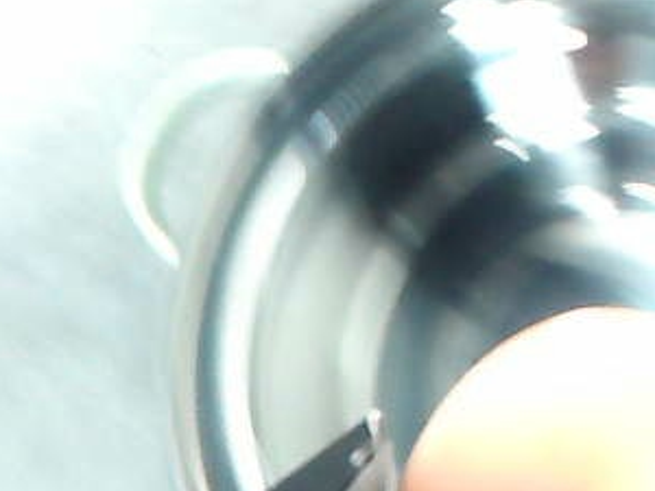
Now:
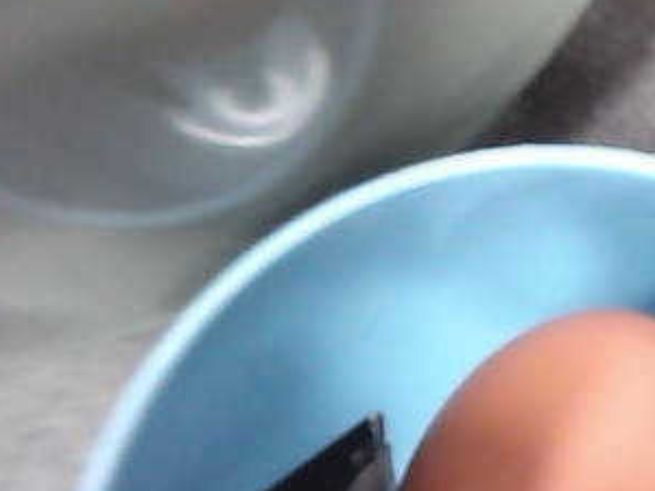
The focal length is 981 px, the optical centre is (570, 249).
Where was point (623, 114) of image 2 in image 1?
out of view
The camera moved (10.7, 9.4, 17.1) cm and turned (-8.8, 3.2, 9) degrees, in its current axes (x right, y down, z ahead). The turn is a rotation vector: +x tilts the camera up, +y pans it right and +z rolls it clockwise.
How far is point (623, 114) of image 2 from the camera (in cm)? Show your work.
Match in image 1: out of view, so can't triangulate
Estimated depth: about 18.4 cm
